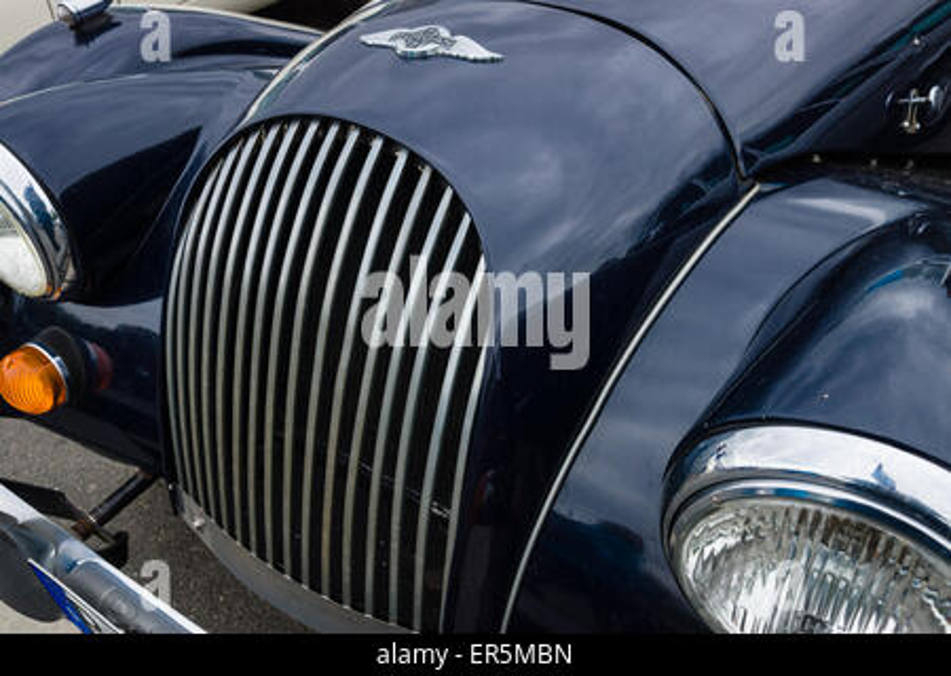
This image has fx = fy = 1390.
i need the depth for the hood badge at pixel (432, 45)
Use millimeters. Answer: approximately 1389 mm
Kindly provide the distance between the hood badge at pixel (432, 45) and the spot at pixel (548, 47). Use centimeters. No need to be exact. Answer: approximately 12 cm
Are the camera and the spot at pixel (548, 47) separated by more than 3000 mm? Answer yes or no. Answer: no
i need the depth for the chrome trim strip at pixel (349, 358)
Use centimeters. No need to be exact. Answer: approximately 132 cm
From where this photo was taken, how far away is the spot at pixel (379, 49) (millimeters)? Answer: approximately 1424 mm
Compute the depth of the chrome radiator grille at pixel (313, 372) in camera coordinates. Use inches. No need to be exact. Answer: approximately 53 in
